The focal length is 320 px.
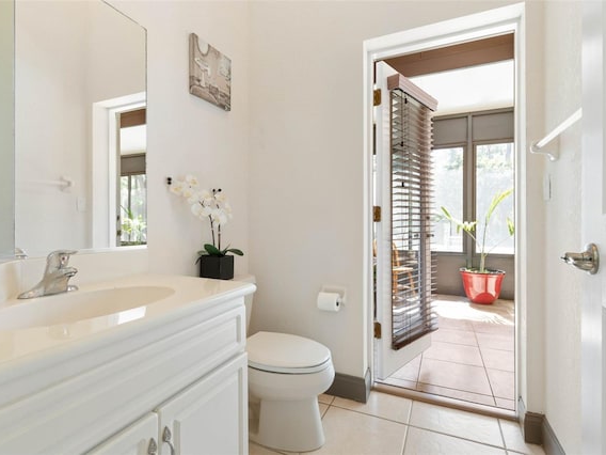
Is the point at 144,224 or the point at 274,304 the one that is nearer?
the point at 144,224

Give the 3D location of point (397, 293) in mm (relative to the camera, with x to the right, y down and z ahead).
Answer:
(637, 442, 2192)

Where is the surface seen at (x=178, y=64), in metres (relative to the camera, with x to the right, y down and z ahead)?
(-0.62, -0.81, 1.61)

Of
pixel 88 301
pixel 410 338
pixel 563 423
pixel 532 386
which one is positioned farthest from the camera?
pixel 410 338

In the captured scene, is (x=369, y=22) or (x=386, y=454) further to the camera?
(x=369, y=22)

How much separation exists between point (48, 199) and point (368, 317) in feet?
5.33

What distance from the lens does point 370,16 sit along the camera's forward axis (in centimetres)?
182

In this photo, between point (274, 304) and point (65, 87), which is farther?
point (274, 304)

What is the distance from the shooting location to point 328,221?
194 cm

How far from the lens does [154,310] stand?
0.80 meters

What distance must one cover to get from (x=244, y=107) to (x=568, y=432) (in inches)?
89.7

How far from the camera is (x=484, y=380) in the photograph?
212 centimetres

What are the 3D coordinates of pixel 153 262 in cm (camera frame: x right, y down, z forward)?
(-69, 16, 149)

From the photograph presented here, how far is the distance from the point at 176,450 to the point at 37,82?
1.21m

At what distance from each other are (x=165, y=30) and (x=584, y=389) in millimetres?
2011

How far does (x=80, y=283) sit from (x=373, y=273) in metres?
1.54

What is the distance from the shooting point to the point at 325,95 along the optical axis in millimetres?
1928

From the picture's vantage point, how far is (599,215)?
2.27ft

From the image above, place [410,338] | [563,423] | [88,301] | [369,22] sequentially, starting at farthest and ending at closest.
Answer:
[410,338] > [369,22] > [563,423] > [88,301]

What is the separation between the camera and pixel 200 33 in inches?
68.9

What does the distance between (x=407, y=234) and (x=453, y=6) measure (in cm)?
133

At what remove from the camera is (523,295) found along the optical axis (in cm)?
158

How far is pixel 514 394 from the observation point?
75.2 inches
